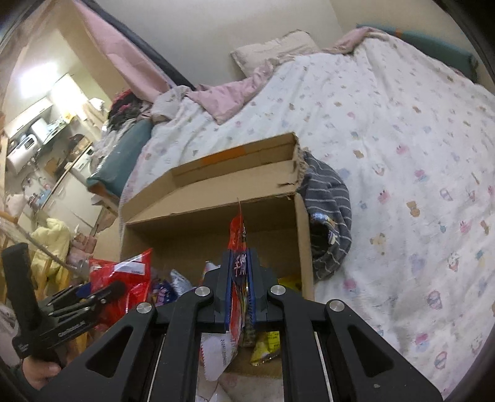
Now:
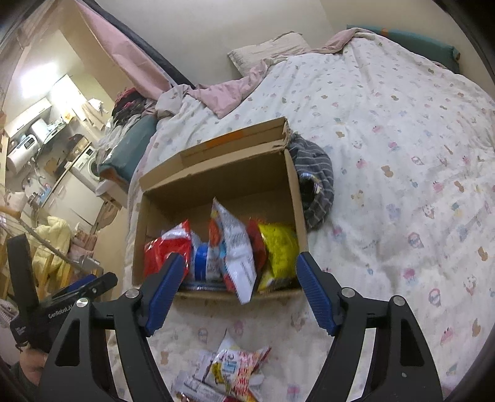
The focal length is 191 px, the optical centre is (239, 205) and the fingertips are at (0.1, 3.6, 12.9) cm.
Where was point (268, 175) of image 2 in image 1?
[274, 215]
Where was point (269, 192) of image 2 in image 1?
[275, 232]
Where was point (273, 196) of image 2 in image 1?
[279, 238]
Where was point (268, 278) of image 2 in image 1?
[263, 350]
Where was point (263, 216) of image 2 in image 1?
[266, 261]
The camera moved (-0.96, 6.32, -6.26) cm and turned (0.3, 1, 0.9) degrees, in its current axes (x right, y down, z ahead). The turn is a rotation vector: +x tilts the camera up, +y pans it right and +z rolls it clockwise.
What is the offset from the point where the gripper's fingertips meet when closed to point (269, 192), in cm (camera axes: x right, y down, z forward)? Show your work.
Match in image 1: (275, 232)
Lens distortion: small
Corrected for the turn = (275, 232) rotated by (-0.3, -1, -0.9) degrees = (272, 232)
Disparity in y = 232 − 192 = 40 px
Pixels from centre = 232 − 205 = 27 px
Depth = (focal length × move down − pixels from centre × move ahead) / disparity = (191 × 6.32 − 27 × (-6.26)) / 40 = (1207.12 − (-169.02)) / 40 = 1376.14 / 40 = 34.4 cm
Right of the camera = (x − centre x) × depth / focal length = (269 − 239) × 34.4 / 191 = 5.4 cm
Down from the camera = (y − centre y) × depth / focal length = (192 − 205) × 34.4 / 191 = -2.3 cm
From the fingertips = (right, down, depth) − fingertips = (5.4, -2.3, 34.4) − (0.1, 3.6, 12.9) = (5.3, -5.9, 21.5) cm
Is that point where the fingertips would close? no
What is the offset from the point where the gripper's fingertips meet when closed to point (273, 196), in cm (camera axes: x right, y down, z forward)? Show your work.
Match in image 1: (279, 238)
Lens distortion: small
Corrected for the turn = (279, 238) rotated by (-0.3, -1, -0.9) degrees = (276, 238)
Disparity in y = 238 − 196 = 42 px
Pixels from centre = 238 − 205 = 33 px
Depth = (focal length × move down − pixels from centre × move ahead) / disparity = (191 × 6.32 − 33 × (-6.26)) / 42 = (1207.12 − (-206.58)) / 42 = 1413.7 / 42 = 33.7 cm
Right of the camera = (x − centre x) × depth / focal length = (273 − 239) × 33.7 / 191 = 6.0 cm
Down from the camera = (y − centre y) × depth / focal length = (196 − 205) × 33.7 / 191 = -1.6 cm
From the fingertips = (right, down, depth) − fingertips = (6.0, -1.6, 33.7) − (0.1, 3.6, 12.9) = (5.9, -5.2, 20.8) cm
Is that point where the fingertips would close? no
